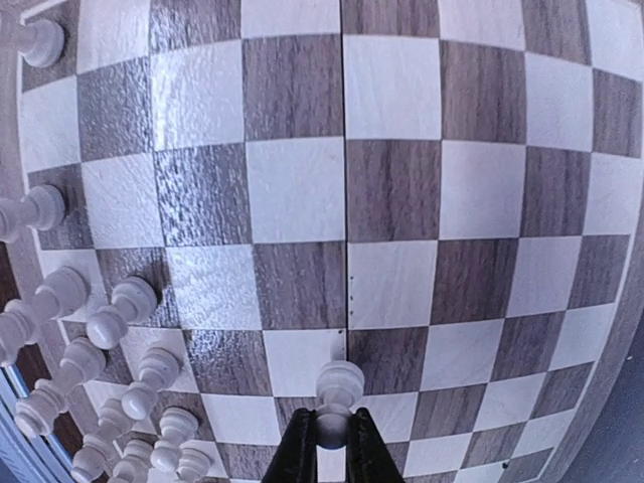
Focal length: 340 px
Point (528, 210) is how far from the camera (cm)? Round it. ~10 cm
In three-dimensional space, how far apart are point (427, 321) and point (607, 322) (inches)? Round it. ~4 in
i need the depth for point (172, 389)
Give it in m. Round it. ~0.12 m
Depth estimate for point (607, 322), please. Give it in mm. ~113 mm
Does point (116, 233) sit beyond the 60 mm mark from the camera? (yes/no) yes
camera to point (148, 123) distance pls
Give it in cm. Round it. ~9 cm
